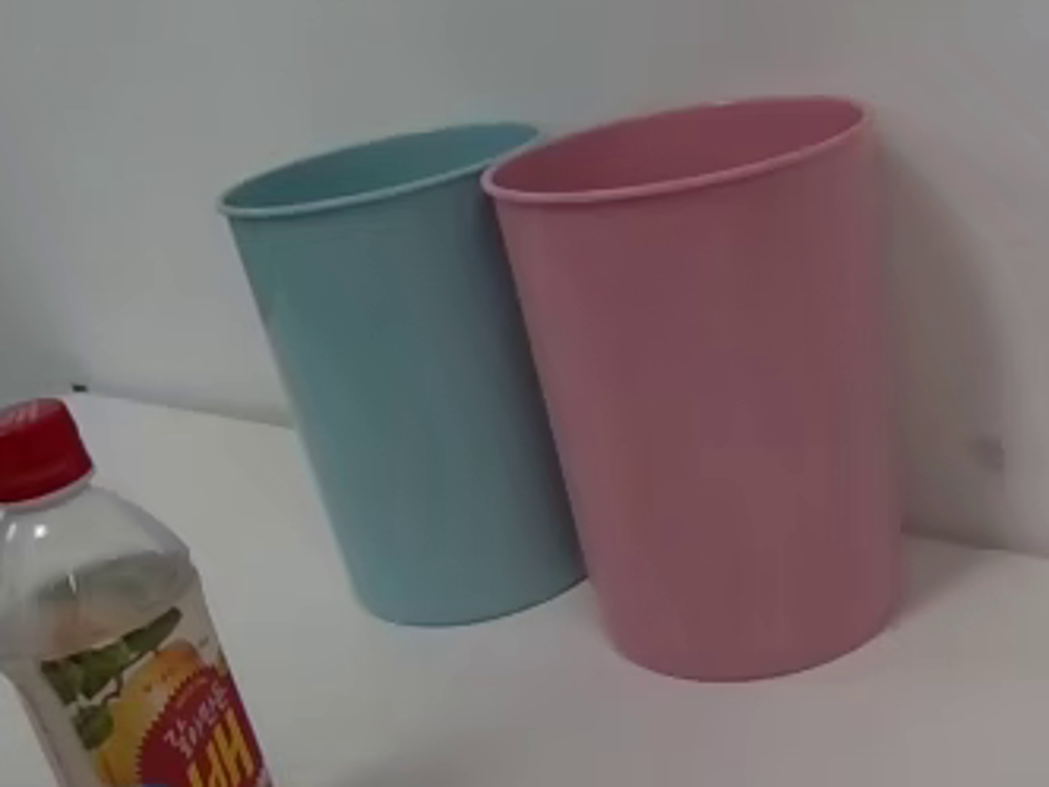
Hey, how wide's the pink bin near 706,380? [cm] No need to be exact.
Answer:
15 cm.
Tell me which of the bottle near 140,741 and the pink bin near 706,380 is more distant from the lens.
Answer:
The pink bin.
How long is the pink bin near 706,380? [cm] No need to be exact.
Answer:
27 cm.
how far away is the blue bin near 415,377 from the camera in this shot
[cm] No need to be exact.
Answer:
58 cm.
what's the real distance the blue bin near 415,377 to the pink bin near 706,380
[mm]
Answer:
158 mm.
